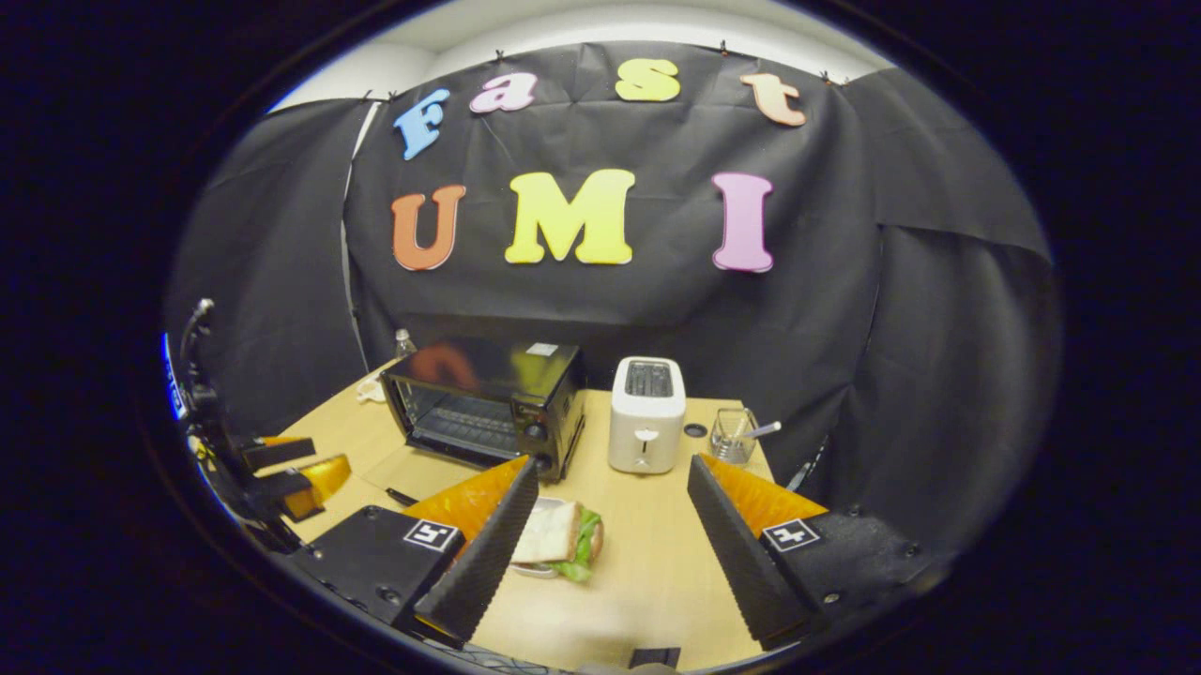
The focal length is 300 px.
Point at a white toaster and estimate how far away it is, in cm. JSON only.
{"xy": [648, 382], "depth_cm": 49.6}
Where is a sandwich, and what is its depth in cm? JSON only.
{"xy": [560, 542], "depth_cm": 25.0}
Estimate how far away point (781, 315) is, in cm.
68.5
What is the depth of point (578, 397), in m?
0.555
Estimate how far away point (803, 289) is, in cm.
65.1
